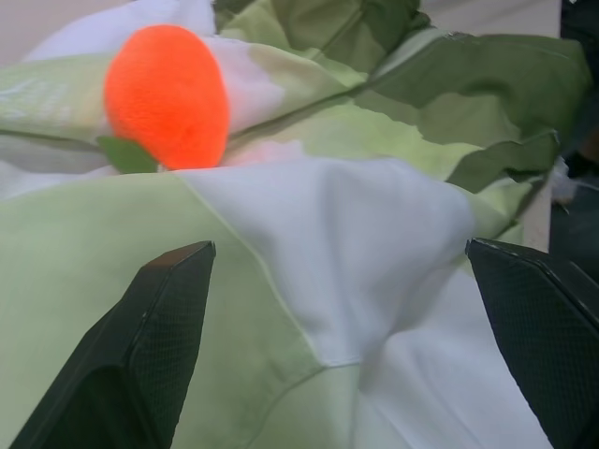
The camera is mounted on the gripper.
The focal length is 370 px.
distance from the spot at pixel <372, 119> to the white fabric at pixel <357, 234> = 12.4 centimeters
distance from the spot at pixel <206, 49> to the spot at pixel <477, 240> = 18.2 centimeters
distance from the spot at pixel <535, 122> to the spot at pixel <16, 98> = 30.1 centimeters
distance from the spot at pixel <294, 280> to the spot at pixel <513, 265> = 6.5 centimeters
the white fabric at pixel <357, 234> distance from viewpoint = 13.7 centimeters
